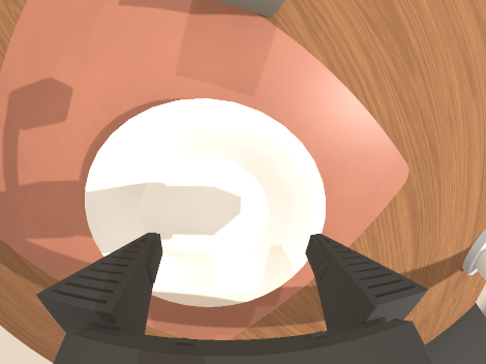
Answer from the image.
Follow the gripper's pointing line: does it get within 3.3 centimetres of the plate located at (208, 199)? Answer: yes
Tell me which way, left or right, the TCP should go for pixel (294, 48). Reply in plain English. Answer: With the gripper as reference, pixel (294, 48) sits to the right.
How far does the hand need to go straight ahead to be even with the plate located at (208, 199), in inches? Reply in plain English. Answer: The axial distance from the jaws to the plate located at (208, 199) is 1.8 inches.
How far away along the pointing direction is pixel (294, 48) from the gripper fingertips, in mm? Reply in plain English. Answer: For the fingertips to be even with pixel (294, 48), the arm must advance 51 millimetres.
